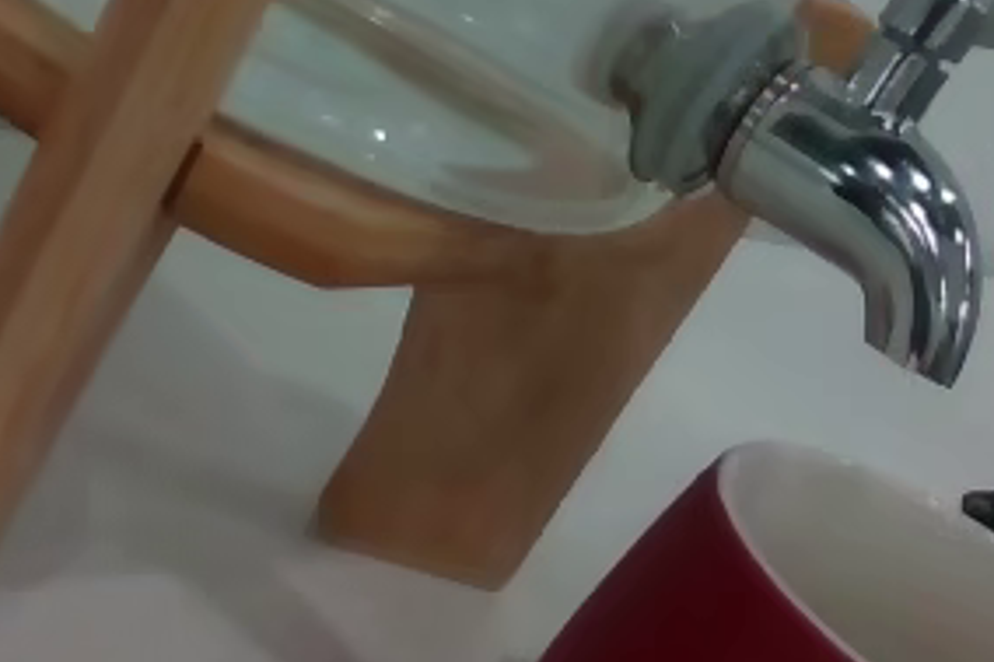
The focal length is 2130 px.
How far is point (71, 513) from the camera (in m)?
0.371
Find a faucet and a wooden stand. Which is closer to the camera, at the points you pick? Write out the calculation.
Faucet: pixel (817, 148), depth ≈ 29.8 cm
Wooden stand: pixel (537, 331), depth ≈ 37.4 cm
Comparison: 29.8 < 37.4
Closer: faucet
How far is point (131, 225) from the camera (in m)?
0.269
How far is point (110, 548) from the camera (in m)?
0.366
